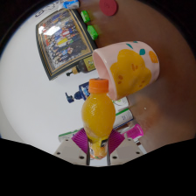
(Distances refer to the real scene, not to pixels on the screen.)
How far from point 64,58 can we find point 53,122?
56.4 centimetres

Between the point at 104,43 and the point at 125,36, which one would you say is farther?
the point at 104,43

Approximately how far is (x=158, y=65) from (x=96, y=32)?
31.1 centimetres

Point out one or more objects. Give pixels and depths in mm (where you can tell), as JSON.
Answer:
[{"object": "pink cup", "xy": [128, 68], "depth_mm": 83}, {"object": "orange cap", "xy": [99, 86]}, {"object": "small bottle", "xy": [97, 114]}, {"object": "framed picture book", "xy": [66, 40], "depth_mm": 327}, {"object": "white tabletop", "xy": [35, 105], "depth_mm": 500}]

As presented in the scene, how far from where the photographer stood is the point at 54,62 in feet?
1.27

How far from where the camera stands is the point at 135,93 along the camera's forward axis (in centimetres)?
23.8

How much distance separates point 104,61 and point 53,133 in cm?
85.9

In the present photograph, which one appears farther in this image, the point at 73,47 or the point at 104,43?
the point at 73,47

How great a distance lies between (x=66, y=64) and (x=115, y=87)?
413mm

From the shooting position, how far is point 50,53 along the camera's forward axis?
35.3cm

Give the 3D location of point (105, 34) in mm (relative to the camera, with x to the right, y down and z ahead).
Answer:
(26, -232, 207)

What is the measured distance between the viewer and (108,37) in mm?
206

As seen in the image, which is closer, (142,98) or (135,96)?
(142,98)

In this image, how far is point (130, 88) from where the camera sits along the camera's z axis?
9.8 cm

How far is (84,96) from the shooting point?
1.040ft

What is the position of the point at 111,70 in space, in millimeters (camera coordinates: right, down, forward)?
(14, -30, 80)

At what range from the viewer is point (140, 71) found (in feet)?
0.29

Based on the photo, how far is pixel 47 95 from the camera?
0.50 meters
